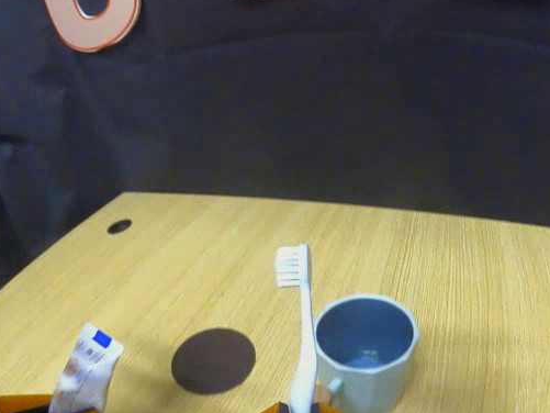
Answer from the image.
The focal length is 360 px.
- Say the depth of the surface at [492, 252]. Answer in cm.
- about 43.7 centimetres
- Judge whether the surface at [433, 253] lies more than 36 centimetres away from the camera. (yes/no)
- yes
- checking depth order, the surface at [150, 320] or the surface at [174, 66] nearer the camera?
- the surface at [150, 320]
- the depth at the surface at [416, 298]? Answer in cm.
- about 39.4 centimetres
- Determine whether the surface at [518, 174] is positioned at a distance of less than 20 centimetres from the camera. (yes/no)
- no
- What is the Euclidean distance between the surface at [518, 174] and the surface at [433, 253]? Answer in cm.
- about 18.2 centimetres
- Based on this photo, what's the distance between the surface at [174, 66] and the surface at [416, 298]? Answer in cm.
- about 53.0 centimetres
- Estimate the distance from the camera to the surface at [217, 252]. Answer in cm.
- about 54.5 centimetres
